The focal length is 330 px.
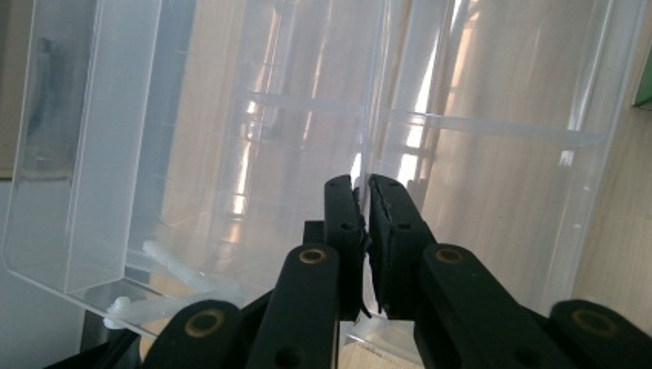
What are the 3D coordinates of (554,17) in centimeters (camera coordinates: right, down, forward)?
(16.5, -12.0, 23.9)

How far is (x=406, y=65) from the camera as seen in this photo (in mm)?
279

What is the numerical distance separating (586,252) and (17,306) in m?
1.52

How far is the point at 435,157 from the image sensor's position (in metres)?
0.27

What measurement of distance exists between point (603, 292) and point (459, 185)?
0.12 meters

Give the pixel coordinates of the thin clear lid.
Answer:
[369, 131]

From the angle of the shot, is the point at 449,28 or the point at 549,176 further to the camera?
the point at 449,28

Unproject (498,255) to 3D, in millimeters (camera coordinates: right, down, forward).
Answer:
(133, 56, 257)

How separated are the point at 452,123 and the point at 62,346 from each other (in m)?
1.62

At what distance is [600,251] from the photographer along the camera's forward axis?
0.23m

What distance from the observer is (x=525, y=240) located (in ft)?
0.82

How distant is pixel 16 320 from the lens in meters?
1.10

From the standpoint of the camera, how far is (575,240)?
237 mm

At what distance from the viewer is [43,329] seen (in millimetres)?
1180

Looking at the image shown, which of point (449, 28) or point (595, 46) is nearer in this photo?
point (595, 46)

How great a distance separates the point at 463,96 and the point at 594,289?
16.8 centimetres

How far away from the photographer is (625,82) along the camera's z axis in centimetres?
22.4

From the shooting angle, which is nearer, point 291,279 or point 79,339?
point 291,279
